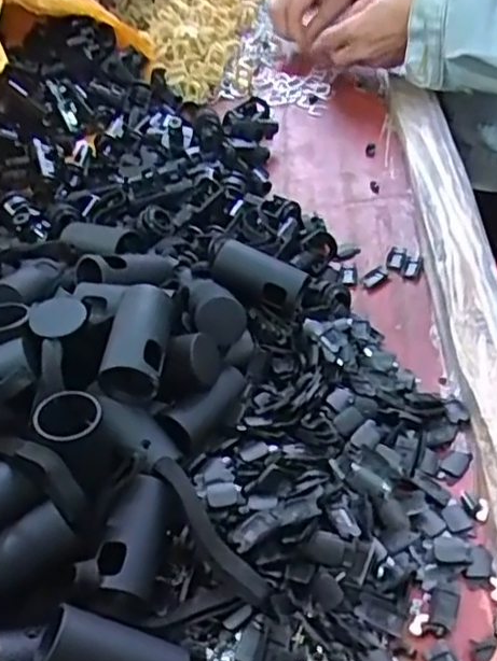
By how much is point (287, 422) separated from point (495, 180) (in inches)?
18.03

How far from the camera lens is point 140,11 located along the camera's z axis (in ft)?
2.82

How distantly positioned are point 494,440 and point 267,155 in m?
0.38

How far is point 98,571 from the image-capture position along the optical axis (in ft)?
1.03

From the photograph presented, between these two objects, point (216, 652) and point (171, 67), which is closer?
point (216, 652)

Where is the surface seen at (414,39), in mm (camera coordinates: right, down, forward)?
(161, -282, 677)

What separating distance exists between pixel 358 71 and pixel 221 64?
6.03 inches

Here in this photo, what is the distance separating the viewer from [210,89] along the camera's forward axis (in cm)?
77.0

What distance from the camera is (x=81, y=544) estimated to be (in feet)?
1.07

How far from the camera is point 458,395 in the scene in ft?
1.40

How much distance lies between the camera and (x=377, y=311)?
19.76 inches

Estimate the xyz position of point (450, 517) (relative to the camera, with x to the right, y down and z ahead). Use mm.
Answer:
(109, 101, 366)

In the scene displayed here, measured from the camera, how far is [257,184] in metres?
0.61

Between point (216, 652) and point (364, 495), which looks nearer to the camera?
point (216, 652)

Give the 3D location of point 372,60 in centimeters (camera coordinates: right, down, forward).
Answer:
(12.7, -27.5, 71.3)

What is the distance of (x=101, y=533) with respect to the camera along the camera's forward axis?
0.33 metres

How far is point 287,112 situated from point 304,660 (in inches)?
22.72

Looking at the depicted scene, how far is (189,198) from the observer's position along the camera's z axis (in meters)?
0.58

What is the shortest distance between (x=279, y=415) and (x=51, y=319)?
13.8 cm

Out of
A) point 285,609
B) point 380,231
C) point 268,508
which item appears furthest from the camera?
point 380,231

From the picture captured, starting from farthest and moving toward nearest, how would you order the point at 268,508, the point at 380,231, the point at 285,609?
the point at 380,231
the point at 268,508
the point at 285,609

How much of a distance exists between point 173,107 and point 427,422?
1.572ft
